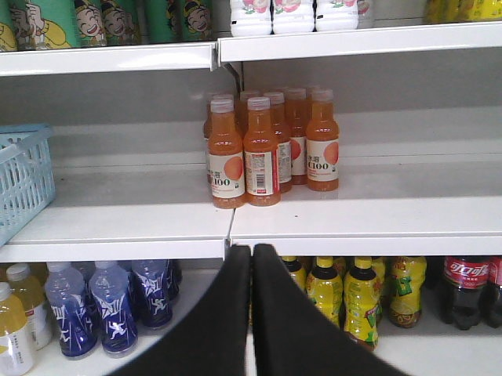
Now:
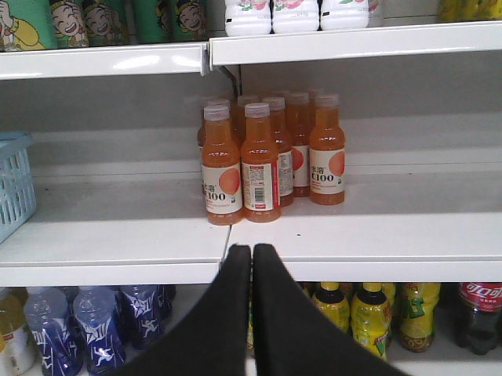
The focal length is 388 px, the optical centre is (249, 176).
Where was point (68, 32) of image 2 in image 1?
[90, 33]
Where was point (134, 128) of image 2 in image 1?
[144, 122]
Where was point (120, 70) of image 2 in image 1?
[139, 66]
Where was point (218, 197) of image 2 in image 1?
[223, 183]
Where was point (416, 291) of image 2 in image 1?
[404, 270]
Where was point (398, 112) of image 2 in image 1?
[389, 107]
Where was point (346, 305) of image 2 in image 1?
[339, 282]
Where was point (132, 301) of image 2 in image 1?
[143, 281]
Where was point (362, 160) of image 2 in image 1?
[356, 151]
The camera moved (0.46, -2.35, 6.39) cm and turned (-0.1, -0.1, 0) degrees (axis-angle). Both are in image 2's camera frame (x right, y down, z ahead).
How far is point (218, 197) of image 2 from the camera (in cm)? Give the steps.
In image 1: (223, 183)
Lens distortion: small
Without the rotation = (223, 183) rotated by (0.1, 0.1, 0) degrees = (224, 182)
Parallax in y = 182 − 197 = -15 px
Pixels from centre = 182 − 176 = 6 px
Depth = (focal length × move down − pixels from centre × move ahead) / parallax = (388 × (-2.35) − 6 × 6.39) / (-15) = (-911.8 − 38.34) / (-15) = -950.14 / (-15) = 63.3 cm
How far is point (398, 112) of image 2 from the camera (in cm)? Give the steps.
In image 1: (389, 107)
Lens distortion: small
Without the rotation = (389, 107) rotated by (0.1, 0.1, 0) degrees = (390, 106)
Parallax in x = 390 − 398 = -8 px, too small to triangulate
Depth ≈ 80.4 cm
